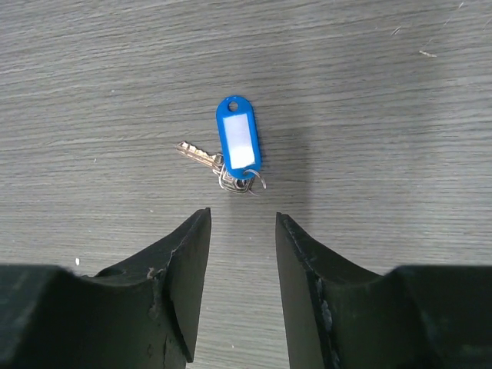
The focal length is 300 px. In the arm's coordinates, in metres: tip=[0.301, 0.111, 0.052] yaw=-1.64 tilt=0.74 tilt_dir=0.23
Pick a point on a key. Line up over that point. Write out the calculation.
Key: at (240, 186)
Going straight down, the gripper lands at: (258, 203)
Error right in the image ≈ -0.012 m
Error up in the image ≈ 0.010 m
Image right, in the arm's axes = (cos(yaw), sin(yaw)) = (cos(-1.64), sin(-1.64)) = (-0.069, -0.998)
Image up, in the arm's axes = (-sin(yaw), cos(yaw)) = (0.998, -0.069)
Move = error right × image right + error up × image up = -0.012 × (-0.069, -0.998) + 0.010 × (0.998, -0.069) = (0.011, 0.011) m
Target = tip + move = (0.301, 0.111) + (0.011, 0.011) = (0.312, 0.122) m
Length of the move = √(0.011² + 0.011²) = 0.016 m
Already lined up (within 0.02 m)? 0.016 < 0.02, so yes
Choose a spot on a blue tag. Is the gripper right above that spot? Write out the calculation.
Blue tag: at (236, 124)
Going straight down, the gripper lands at: (258, 203)
Error right in the image ≈ -0.012 m
Error up in the image ≈ 0.047 m
Image right, in the arm's axes = (cos(yaw), sin(yaw)) = (cos(-1.64), sin(-1.64)) = (-0.069, -0.998)
Image up, in the arm's axes = (-sin(yaw), cos(yaw)) = (0.998, -0.069)
Move = error right × image right + error up × image up = -0.012 × (-0.069, -0.998) + 0.047 × (0.998, -0.069) = (0.048, 0.009) m
Target = tip + move = (0.301, 0.111) + (0.048, 0.009) = (0.349, 0.120) m
Length of the move = √(0.048² + 0.009²) = 0.049 m
Lined up (within 0.02 m)? 0.049 ≥ 0.02, so no
